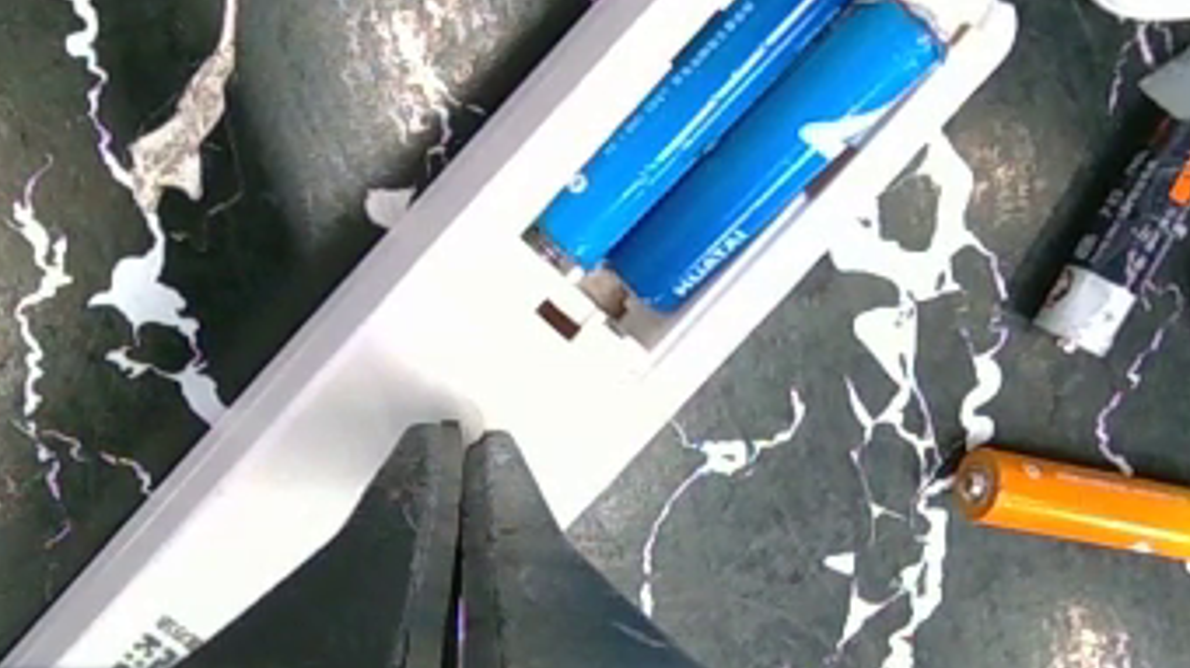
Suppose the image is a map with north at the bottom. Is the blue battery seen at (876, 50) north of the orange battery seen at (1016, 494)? no
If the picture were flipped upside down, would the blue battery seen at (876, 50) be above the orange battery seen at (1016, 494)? no
